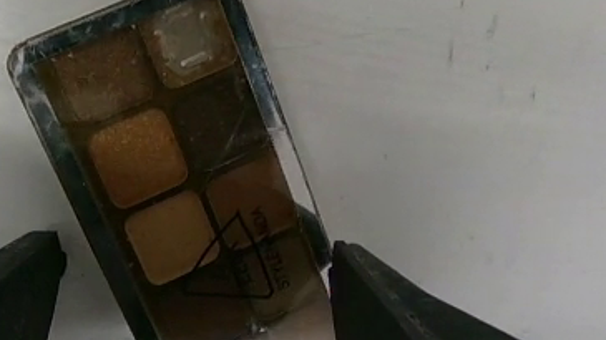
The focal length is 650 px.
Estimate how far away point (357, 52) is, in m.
0.161
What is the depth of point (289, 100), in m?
0.159
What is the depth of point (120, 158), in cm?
14.6
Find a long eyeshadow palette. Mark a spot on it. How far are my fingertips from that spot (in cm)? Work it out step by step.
Where the fingertips would meet: at (187, 253), depth ~ 14.9 cm
Long eyeshadow palette: at (150, 98), depth ~ 14.5 cm
Forward = object depth - fingertip depth = 14.5 - 14.9 = -0.4 cm
Right of the fingertips ~ -0.8 cm
Down from the fingertips ~ -3.5 cm
Total distance = sqrt(forward**2 + right**2 + down**2) = sqrt((-0.4)**2 + (-0.8)**2 + (-3.5)**2) = 3.6 cm
